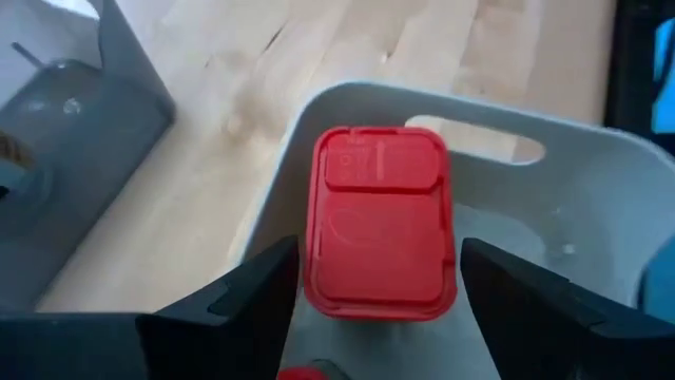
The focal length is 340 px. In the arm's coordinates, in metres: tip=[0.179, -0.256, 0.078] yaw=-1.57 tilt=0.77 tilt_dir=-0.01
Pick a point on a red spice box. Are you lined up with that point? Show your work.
Red spice box: at (380, 223)
Spot straight below the gripper: (372, 253)
Error right in the picture ≈ 0.003 m
Error up in the picture ≈ 0.008 m
Picture right, in the arm's axes = (cos(yaw), sin(yaw)) = (cos(-1.57), sin(-1.57)) = (0.001, -1.000)
Picture up, in the arm's axes = (-sin(yaw), cos(yaw)) = (1.000, 0.001)
Move = error right × picture right + error up × picture up = 0.003 × (0.001, -1.000) + 0.008 × (1.000, 0.001) = (0.008, -0.003) m
New position = tip + move = (0.179, -0.256) + (0.008, -0.003) = (0.187, -0.259) m
Distance to move = √(0.008² + (-0.003)²) = 0.009 m
Lined up (within 0.02 m)? 0.009 < 0.02, so yes
